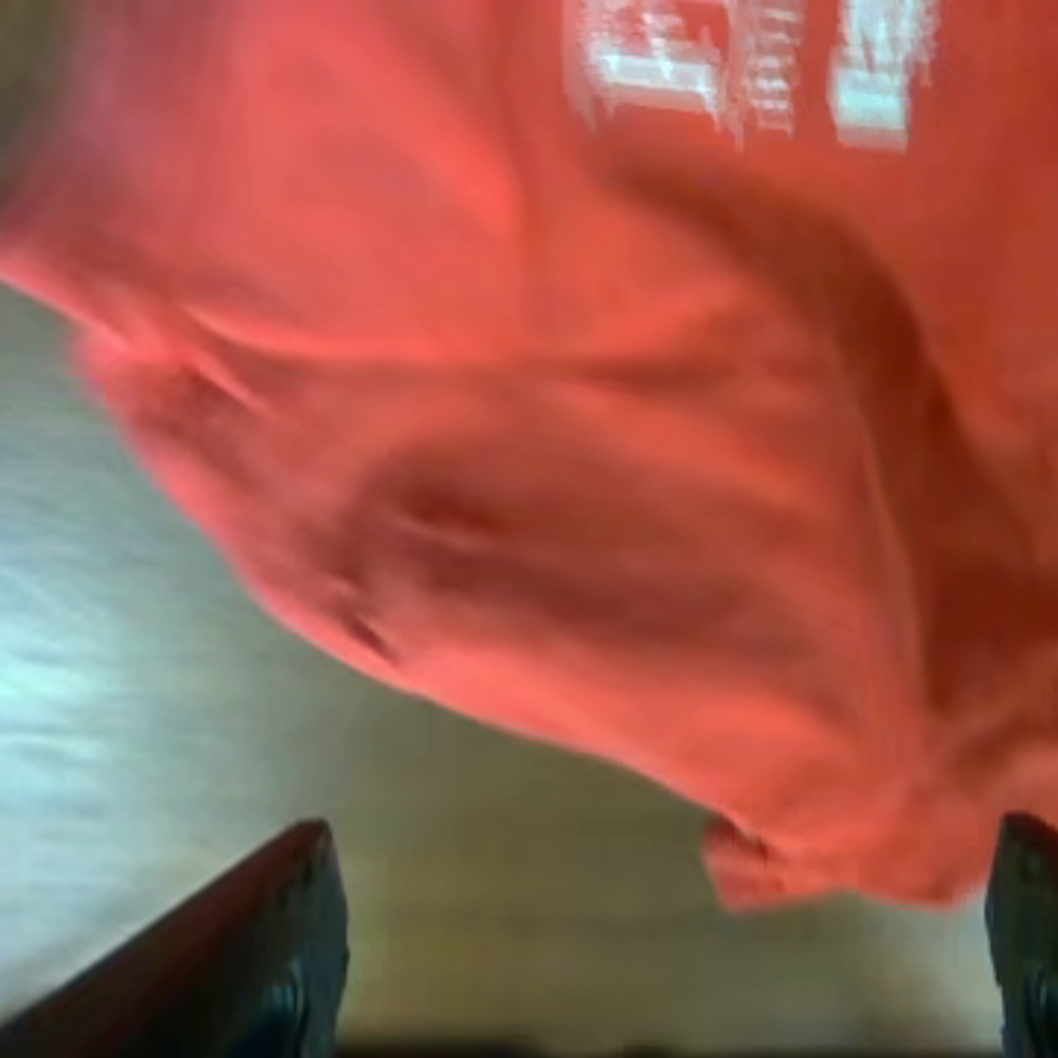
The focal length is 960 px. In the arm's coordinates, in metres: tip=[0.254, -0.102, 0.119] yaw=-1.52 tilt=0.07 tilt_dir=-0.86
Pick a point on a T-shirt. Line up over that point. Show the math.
T-shirt: at (894, 401)
Going straight down, the gripper lands at: (637, 445)
Error right in the image: about 0.058 m
Error up in the image: about 0.010 m
Image right, in the arm's axes = (cos(yaw), sin(yaw)) = (cos(-1.52), sin(-1.52)) = (0.051, -0.999)
Image up, in the arm's axes = (-sin(yaw), cos(yaw)) = (0.999, 0.051)
Move = error right * image right + error up * image up = 0.058 * (0.051, -0.999) + 0.010 * (0.999, 0.051) = (0.013, -0.057) m
Target = tip + move = (0.254, -0.102) + (0.013, -0.057) = (0.267, -0.159) m
Length of the move = sqrt(0.013^2 + (-0.057)^2) = 0.058 m
Lined up before moving (within 0.02 m)? 0.058 >= 0.02, so no
